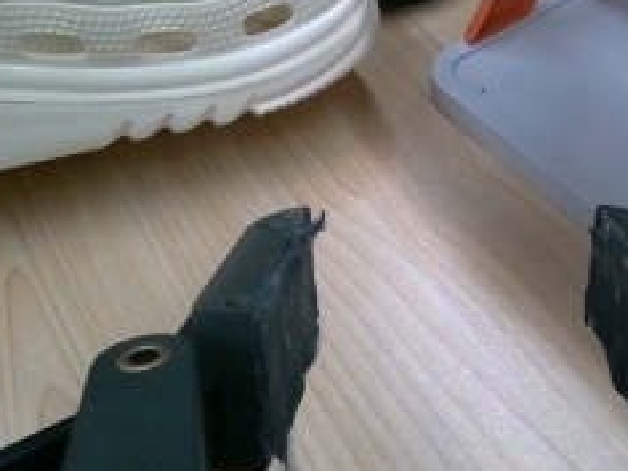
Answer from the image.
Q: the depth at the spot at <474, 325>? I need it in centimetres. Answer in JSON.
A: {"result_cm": 19.3}
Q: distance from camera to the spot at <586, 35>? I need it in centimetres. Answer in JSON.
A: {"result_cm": 25.5}
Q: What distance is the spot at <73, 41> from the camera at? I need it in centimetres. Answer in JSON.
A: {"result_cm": 21.8}
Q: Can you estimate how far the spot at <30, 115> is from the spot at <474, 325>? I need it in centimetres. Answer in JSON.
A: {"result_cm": 17.9}
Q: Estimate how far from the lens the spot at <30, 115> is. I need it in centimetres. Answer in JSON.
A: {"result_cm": 23.0}
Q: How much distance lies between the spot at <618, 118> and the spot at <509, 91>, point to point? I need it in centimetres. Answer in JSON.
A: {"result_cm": 4.8}
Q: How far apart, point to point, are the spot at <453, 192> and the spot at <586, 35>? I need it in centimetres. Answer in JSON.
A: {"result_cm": 10.9}
